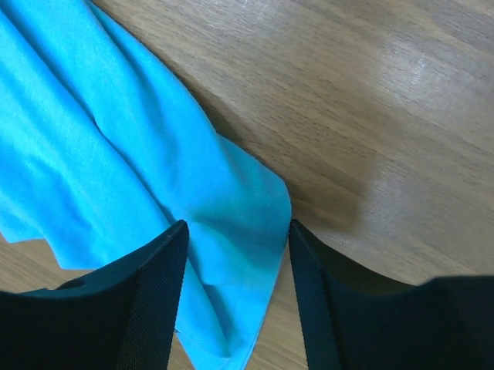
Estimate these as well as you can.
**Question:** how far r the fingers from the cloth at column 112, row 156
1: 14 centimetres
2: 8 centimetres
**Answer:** 2

